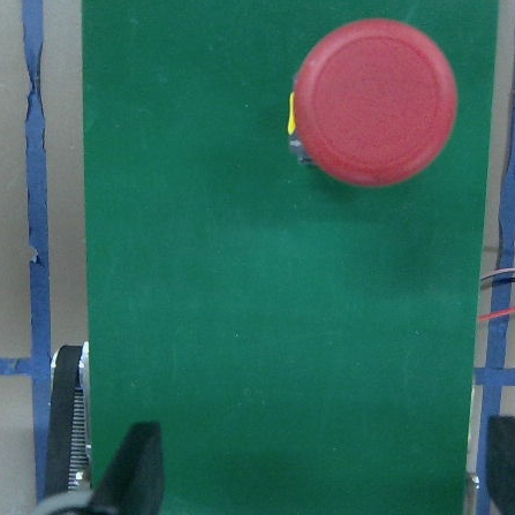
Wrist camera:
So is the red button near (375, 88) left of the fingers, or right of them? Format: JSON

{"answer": "right"}

